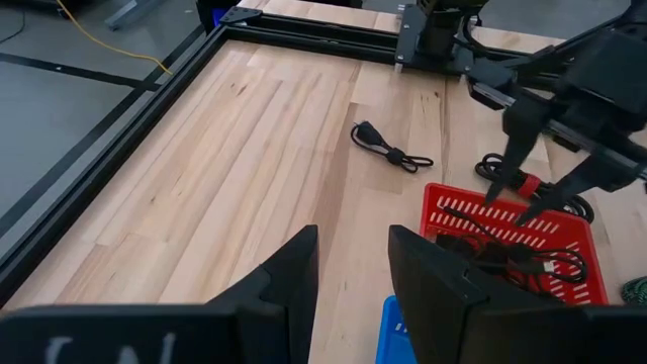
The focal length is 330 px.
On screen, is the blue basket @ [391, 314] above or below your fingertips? Below
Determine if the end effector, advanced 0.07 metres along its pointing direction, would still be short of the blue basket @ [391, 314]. Yep
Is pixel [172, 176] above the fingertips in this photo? Yep
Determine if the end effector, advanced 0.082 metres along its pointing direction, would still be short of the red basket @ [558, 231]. Yep
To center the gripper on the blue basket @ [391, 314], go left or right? right
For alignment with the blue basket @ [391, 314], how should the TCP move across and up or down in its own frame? 0.040 metres to the right and 0.125 metres down
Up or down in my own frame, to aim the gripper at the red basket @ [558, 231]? Down
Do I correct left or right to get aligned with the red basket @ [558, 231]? right
